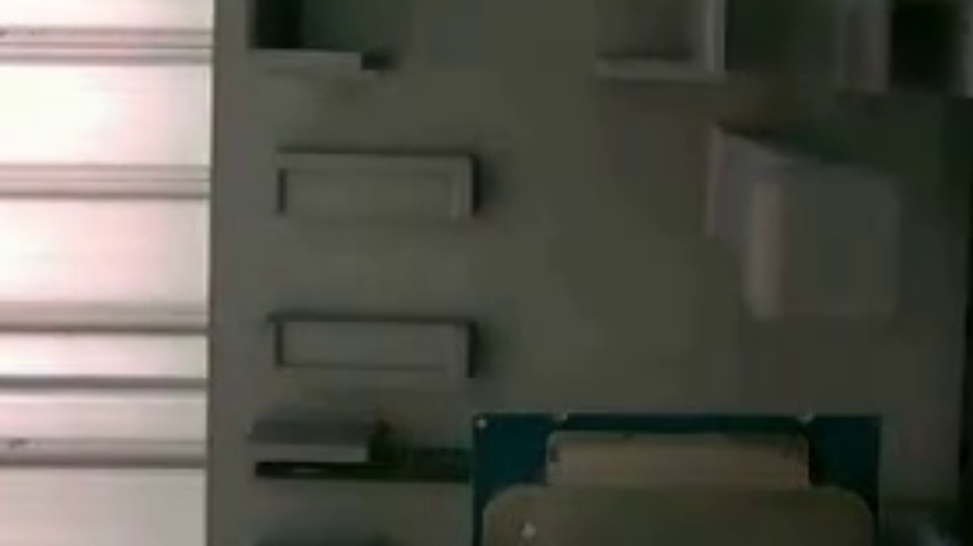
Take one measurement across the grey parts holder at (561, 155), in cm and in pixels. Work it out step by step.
Real size ~ 21.5 cm
Edge pixels: (211, 257), (963, 271)
Apparent size = sqrt((963 - 211)**2 + (271 - 257)**2) = 752 px
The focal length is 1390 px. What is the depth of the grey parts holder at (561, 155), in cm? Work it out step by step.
Depth = focal length * real size / apparent size = 1390 * 21.5 / 752 = 39.7 cm
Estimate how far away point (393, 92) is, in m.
0.391
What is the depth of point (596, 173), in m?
0.394
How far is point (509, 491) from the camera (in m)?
0.146
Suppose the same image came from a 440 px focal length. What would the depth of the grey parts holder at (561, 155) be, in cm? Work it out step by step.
Depth = focal length * real size / apparent size = 440 * 21.5 / 752 = 12.6 cm
